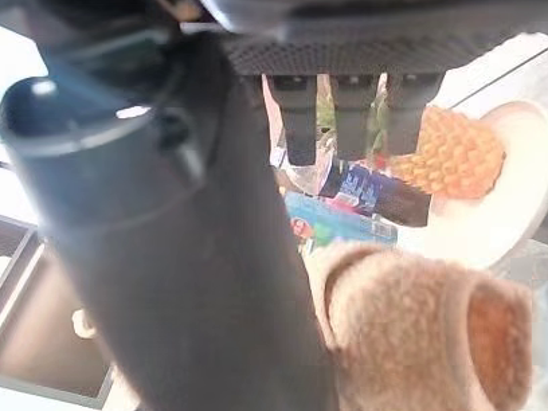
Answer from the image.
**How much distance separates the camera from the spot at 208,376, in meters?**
around 0.08 m

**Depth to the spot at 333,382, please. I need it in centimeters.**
around 11 cm

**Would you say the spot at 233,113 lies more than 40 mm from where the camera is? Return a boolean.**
true

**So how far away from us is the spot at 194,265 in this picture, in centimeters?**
around 7 cm

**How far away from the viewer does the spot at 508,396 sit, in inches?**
around 5 in

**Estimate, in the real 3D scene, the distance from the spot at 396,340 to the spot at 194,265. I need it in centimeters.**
around 10 cm

